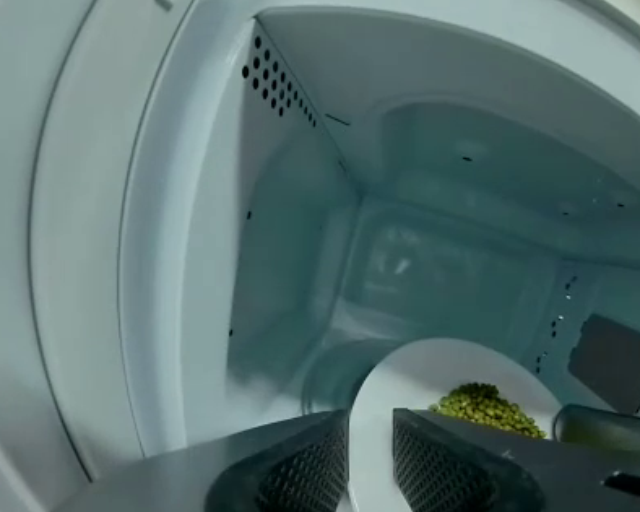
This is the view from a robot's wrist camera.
1. Determine the additional camera distance of point <262, 309> over point <358, 499>. Give it in cm. No need to be exact. Answer in a sentence.
The gap is 8 centimetres.
2. Compute the depth of the white plate at <406, 356> in camera coordinates. Give it in cm. No need to be exact. Tell me briefly.
Somewhere near 12 centimetres.
3. Depth reading at point <460, 160> (cm)? No need to be exact. Answer in a sentence.
The camera is 15 centimetres from point <460, 160>.
4. Point <527, 360> farther than point <364, 454> by (cm)? No need to be exact. Answer in a sentence.
It's 15 centimetres deeper.
5. Give me the range from the camera to point <543, 212>. Give it in cm. No need to be exact. Answer in a sentence.
I'd estimate 17 centimetres.
6. What is the depth value of point <535, 402> (cm)? No need to be exact. Tell me briefly.
Around 10 centimetres.
7. Next, the distance between point <262, 309> and the white plate at <406, 356>. Give it in cm. No need to be exact. Answer in a sentence.
My estimate is 10 centimetres.
